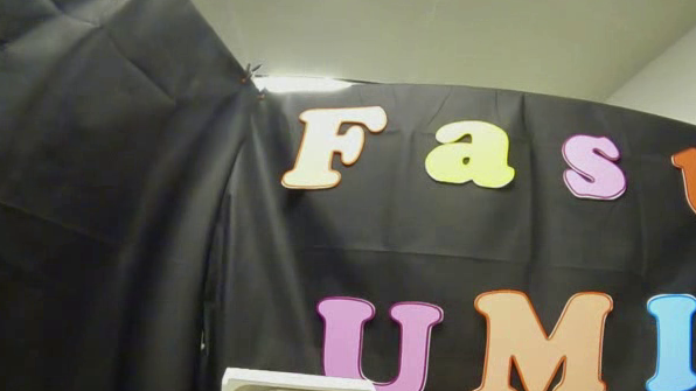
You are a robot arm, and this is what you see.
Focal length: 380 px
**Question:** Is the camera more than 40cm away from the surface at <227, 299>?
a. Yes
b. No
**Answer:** a

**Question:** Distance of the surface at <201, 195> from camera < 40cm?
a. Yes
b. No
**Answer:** b

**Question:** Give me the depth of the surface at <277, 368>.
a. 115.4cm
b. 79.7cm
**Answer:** b

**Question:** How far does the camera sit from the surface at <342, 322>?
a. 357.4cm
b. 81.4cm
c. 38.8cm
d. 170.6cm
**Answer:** b

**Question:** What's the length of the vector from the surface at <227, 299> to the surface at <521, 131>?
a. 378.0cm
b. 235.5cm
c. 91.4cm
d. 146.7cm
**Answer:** c

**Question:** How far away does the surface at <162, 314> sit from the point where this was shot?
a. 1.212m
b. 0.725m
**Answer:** b

